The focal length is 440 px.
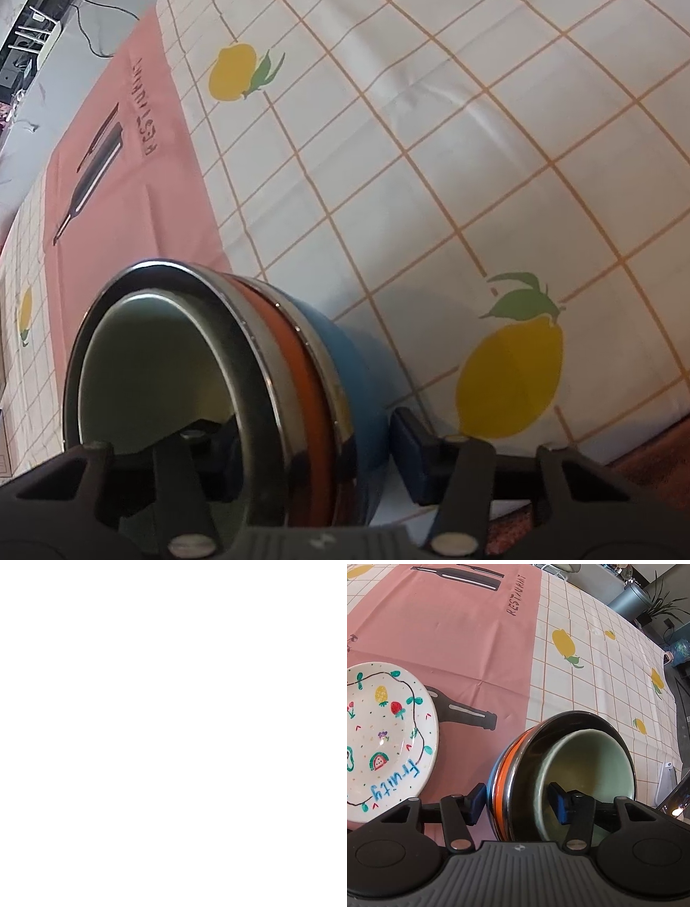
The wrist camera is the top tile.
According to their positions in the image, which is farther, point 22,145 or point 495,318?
point 22,145

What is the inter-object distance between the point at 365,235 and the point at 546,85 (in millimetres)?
110

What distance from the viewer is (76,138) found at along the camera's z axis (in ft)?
1.595

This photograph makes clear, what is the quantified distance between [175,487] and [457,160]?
17.0 cm

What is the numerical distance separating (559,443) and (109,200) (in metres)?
0.403

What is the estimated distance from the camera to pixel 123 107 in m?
0.403

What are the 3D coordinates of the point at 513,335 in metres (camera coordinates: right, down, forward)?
(0.065, 0.021, 0.163)

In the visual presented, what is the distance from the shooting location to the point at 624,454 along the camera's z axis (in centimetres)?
13.0

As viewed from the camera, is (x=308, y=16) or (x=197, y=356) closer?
(x=197, y=356)

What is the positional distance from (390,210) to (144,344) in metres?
0.122

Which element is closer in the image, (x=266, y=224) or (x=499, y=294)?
(x=499, y=294)

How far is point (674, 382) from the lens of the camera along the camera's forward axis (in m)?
0.124

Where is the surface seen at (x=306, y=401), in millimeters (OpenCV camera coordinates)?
(-10, 30, 108)

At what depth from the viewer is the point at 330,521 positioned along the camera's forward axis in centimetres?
10.7

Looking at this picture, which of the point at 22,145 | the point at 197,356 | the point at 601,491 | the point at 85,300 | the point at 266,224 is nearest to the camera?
the point at 601,491

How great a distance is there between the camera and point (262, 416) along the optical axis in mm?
100

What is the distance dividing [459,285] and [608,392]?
2.93 inches

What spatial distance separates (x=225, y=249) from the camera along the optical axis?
264 mm

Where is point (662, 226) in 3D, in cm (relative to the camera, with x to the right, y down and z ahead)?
(11.8, -2.2, 13.6)

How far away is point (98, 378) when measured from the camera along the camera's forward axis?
145 millimetres

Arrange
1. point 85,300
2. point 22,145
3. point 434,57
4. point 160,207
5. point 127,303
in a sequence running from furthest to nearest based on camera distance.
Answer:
point 22,145, point 85,300, point 160,207, point 434,57, point 127,303

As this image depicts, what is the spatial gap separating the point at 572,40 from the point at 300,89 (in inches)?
6.22

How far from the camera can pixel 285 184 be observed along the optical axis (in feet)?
0.805
